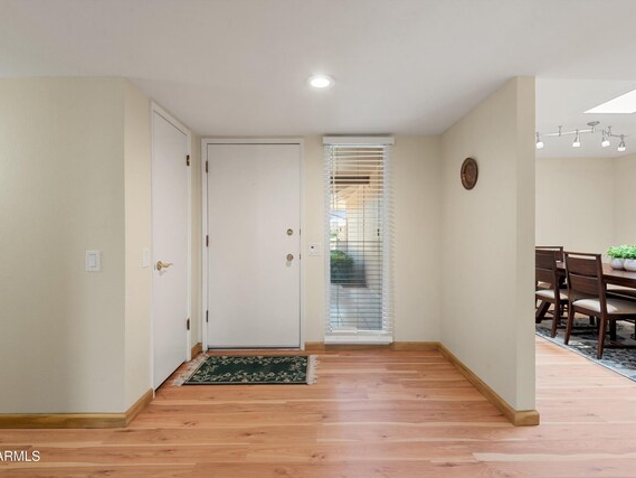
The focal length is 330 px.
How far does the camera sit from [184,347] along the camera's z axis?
3121 millimetres

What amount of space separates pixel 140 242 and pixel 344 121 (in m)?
1.96

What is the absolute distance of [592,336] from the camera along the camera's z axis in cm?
380

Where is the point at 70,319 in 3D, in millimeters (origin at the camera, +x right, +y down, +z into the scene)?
(-1575, 513, 2107)

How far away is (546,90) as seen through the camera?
2530 millimetres

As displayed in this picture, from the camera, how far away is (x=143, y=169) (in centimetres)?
235

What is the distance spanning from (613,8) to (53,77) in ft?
10.1

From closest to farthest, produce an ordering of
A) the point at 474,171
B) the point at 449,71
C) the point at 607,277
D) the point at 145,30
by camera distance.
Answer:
the point at 145,30 → the point at 449,71 → the point at 474,171 → the point at 607,277

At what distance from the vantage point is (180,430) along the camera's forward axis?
2.08m

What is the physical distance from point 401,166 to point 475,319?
1661 mm

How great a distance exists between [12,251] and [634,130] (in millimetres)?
5963

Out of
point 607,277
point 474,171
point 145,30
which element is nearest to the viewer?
point 145,30

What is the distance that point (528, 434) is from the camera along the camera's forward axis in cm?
203

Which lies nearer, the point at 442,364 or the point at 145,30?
the point at 145,30

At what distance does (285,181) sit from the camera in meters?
3.44

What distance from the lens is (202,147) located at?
3418 millimetres

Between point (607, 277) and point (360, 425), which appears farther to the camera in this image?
point (607, 277)

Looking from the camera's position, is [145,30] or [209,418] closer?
[145,30]

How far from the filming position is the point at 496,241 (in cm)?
237

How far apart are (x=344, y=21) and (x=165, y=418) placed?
2597 mm

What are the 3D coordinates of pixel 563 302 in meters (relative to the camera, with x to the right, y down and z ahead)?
(2.85, 0.74, 3.84)

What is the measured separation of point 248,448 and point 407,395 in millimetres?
1234

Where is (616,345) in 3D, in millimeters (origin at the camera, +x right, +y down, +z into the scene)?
(3003, 1068, 3334)
